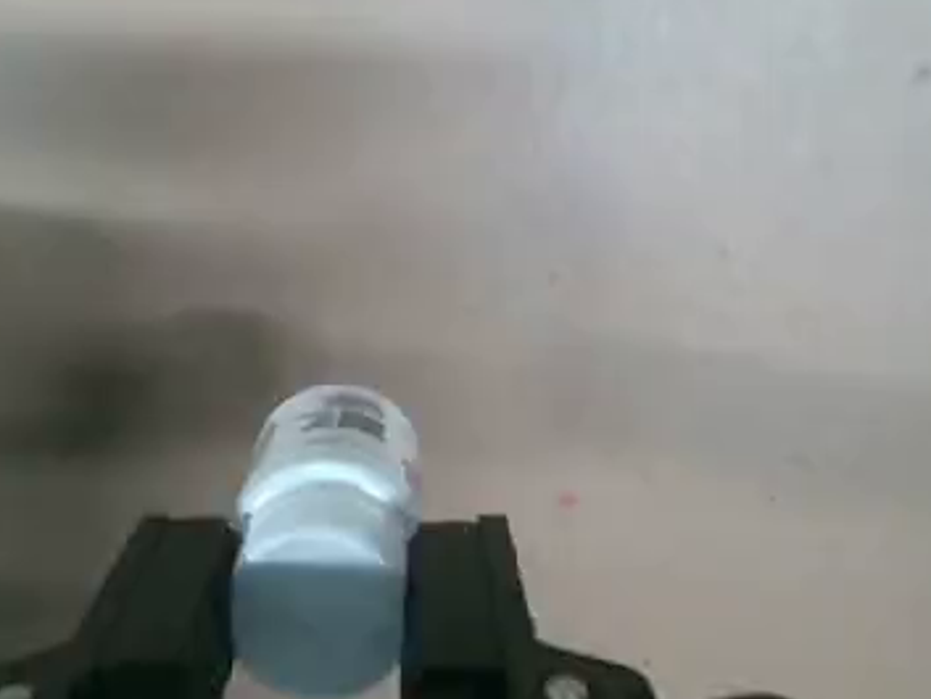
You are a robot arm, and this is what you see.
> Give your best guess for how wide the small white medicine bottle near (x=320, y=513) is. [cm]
2.1
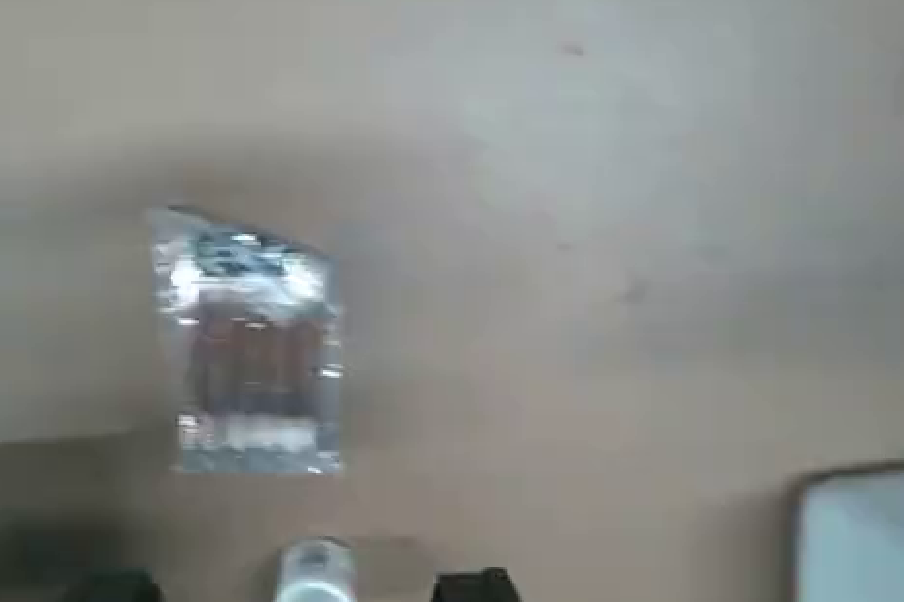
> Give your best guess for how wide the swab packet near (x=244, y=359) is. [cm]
7.5
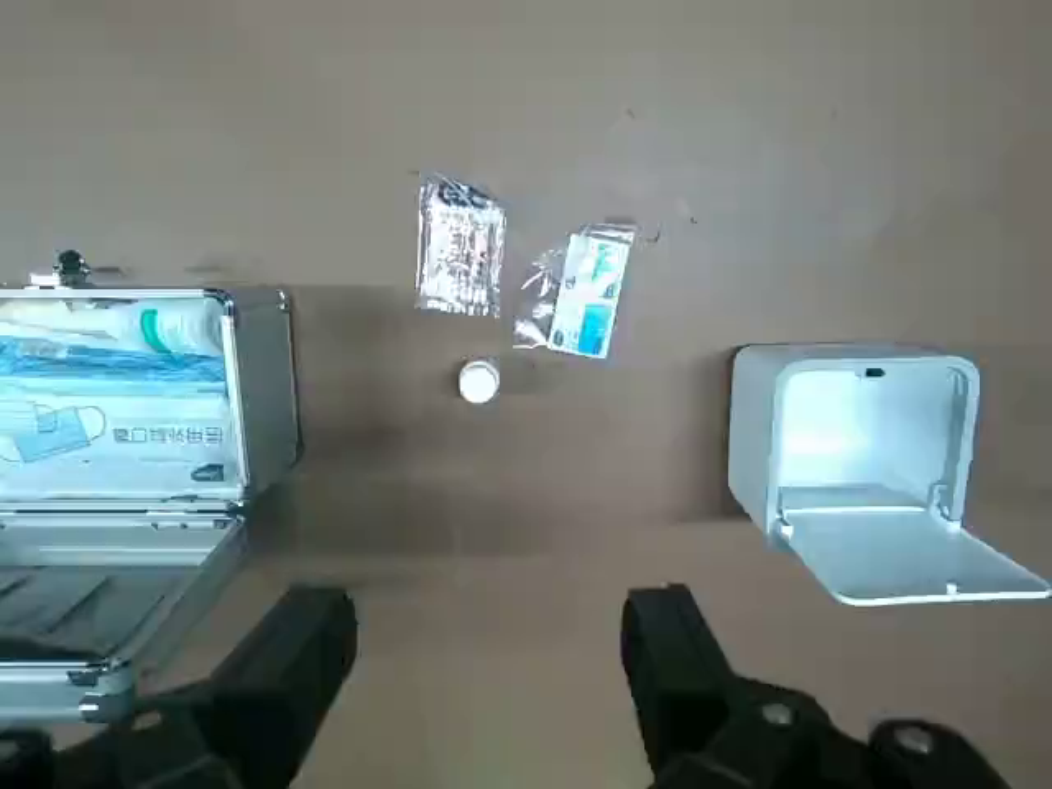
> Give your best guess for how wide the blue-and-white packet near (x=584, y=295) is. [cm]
7.9
